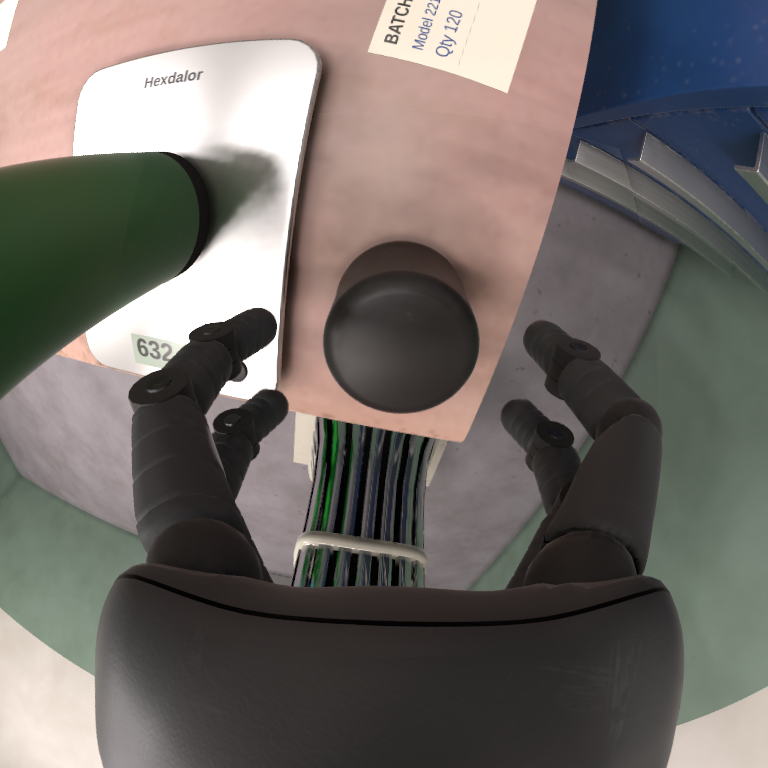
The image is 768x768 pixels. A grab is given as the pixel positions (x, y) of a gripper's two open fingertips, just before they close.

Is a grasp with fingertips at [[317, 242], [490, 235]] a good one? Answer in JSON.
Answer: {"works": false, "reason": "slips"}

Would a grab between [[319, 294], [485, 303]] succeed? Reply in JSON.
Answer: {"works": true}

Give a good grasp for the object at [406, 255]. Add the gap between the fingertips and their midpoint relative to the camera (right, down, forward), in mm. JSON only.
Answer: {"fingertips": [[312, 322], [490, 323]], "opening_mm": 89, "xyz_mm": [8, -30, 168]}

